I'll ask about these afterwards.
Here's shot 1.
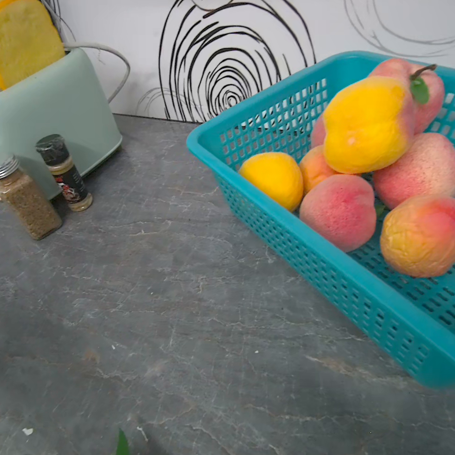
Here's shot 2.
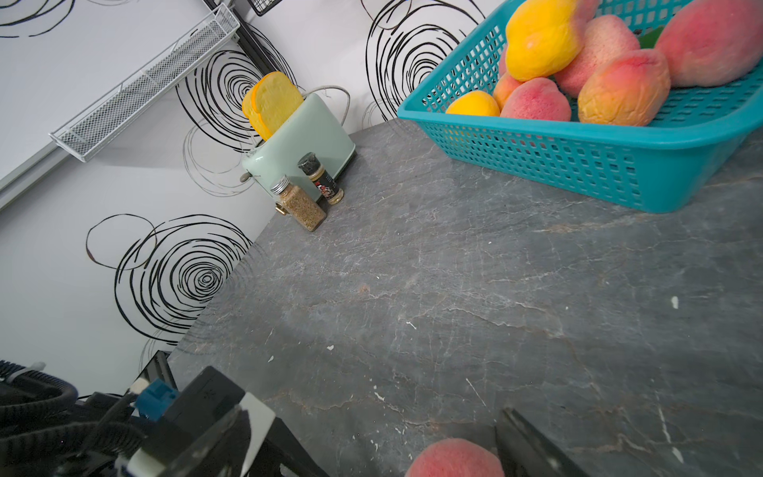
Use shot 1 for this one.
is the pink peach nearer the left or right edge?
right
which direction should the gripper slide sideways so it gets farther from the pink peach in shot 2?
left
